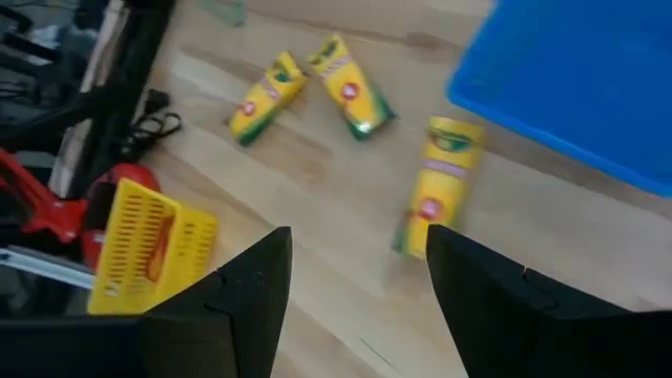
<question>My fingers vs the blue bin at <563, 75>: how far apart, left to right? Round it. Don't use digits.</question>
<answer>Right by five inches.</answer>
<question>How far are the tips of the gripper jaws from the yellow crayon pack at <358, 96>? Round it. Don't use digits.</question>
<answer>Seven inches.</answer>
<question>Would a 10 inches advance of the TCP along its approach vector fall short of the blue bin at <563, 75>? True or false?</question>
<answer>False.</answer>
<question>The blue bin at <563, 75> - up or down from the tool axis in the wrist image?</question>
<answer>Up.</answer>
